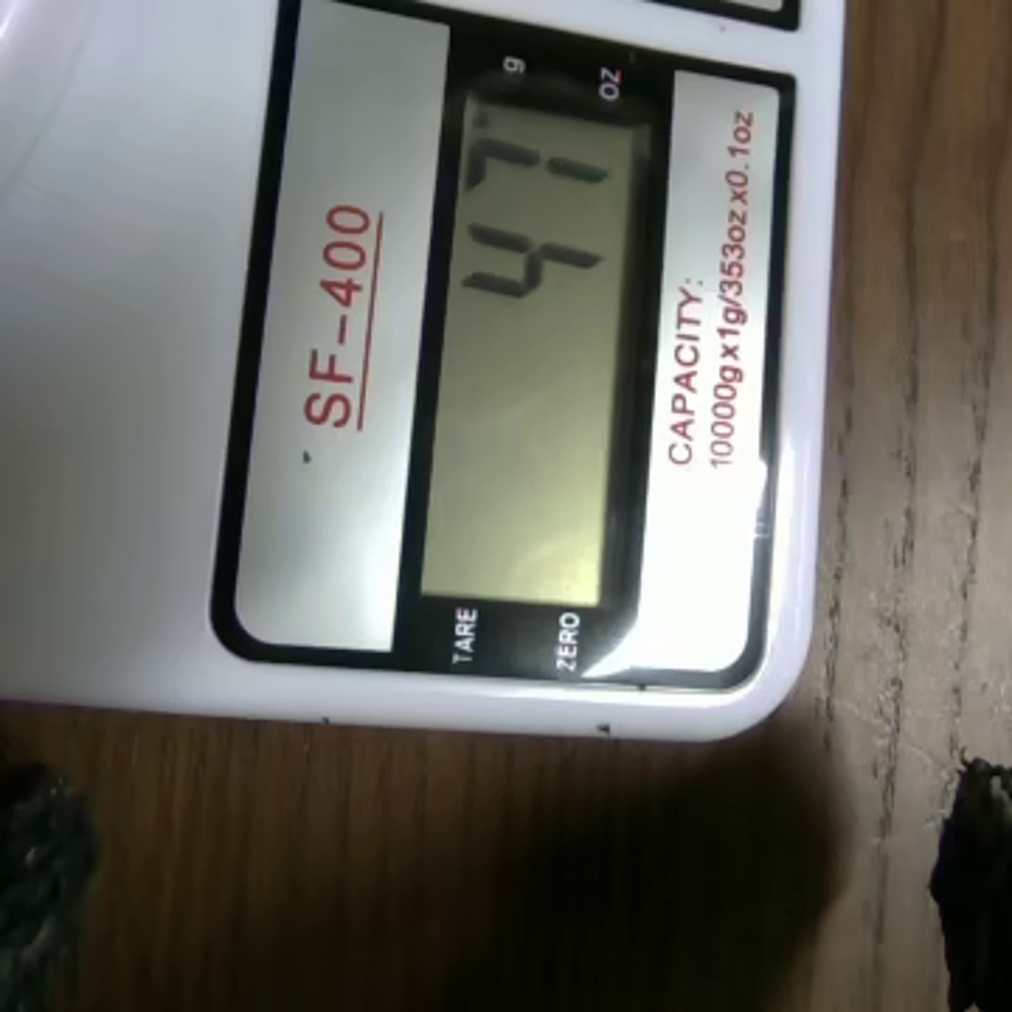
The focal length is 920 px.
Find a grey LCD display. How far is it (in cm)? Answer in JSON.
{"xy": [538, 262], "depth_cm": 9.7}
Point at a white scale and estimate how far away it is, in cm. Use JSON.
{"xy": [220, 338], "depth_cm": 9.0}
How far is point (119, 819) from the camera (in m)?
0.11
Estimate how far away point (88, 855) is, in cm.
10.4
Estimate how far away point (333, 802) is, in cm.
10.8
